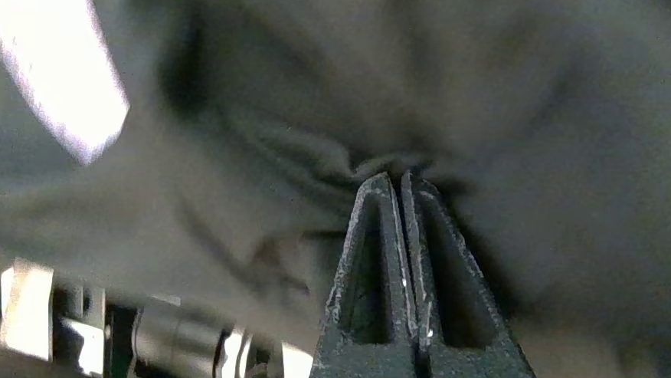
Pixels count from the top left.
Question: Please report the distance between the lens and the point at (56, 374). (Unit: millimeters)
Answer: ~395 millimeters.

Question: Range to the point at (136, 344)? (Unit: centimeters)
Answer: ~60.5 centimeters.

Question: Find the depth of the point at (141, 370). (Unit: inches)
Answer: ~24.3 inches.

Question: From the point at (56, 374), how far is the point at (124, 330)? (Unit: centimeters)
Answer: ~21.9 centimeters.

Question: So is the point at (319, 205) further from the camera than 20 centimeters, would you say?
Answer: No.

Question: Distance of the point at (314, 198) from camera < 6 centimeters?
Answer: No.

